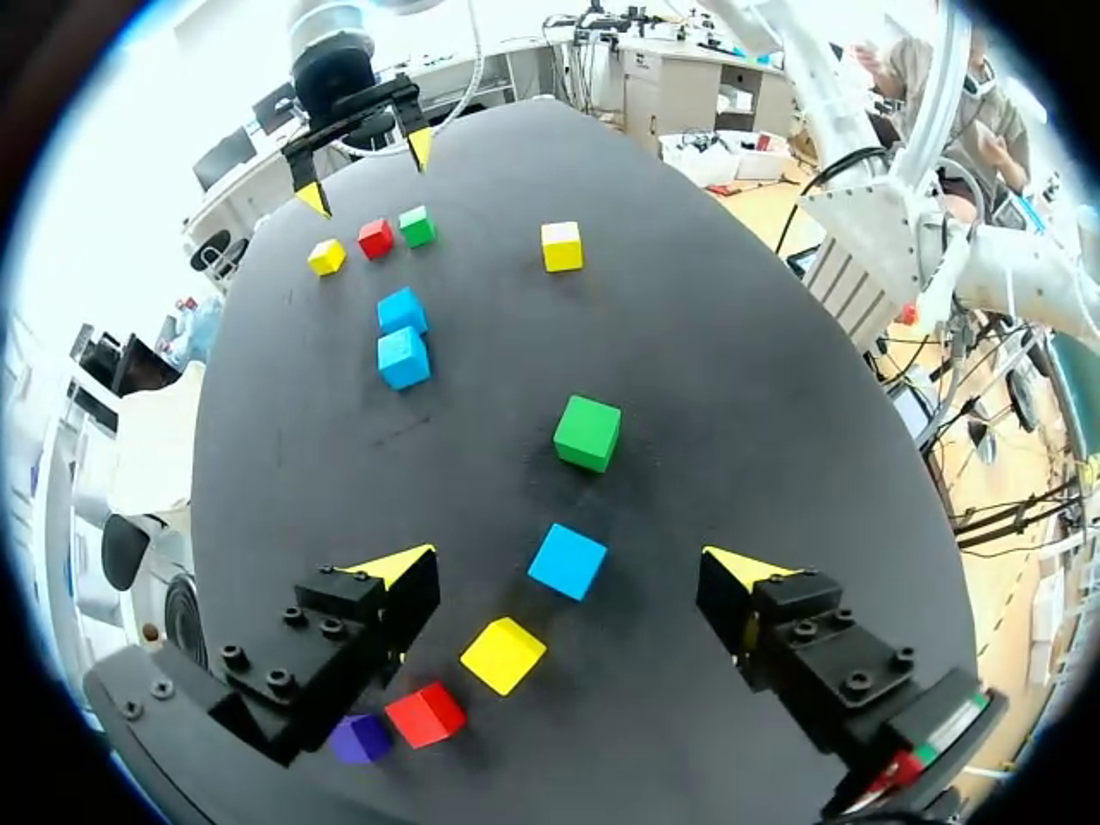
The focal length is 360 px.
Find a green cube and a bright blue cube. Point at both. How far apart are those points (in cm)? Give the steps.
Green cube: at (586, 433), depth ≈ 19.6 cm
Bright blue cube: at (403, 353), depth ≈ 23.1 cm
Offset across the image ≈ 13.6 cm
Depth offset = 23.1 - 19.6 = 3.5 cm
Distance = √(offset across the image² + depth offset²) = √(13.6² + 3.5²) = 14.0 cm
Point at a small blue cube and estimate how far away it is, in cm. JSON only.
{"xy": [568, 562], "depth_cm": 16.9}
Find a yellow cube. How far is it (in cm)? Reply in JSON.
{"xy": [506, 652], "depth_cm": 15.1}
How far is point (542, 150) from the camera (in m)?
0.41
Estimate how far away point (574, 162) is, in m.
0.38
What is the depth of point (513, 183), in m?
0.37
